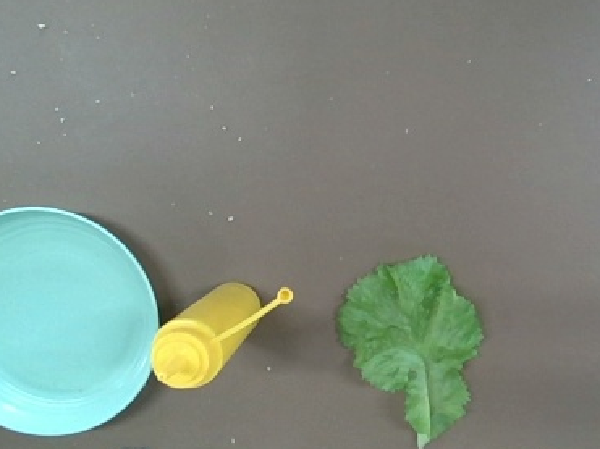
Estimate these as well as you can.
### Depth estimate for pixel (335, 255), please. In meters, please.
I'd estimate 0.545 meters.

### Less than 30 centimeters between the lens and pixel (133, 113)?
no

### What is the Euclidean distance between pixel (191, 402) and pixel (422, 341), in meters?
About 0.215 meters.

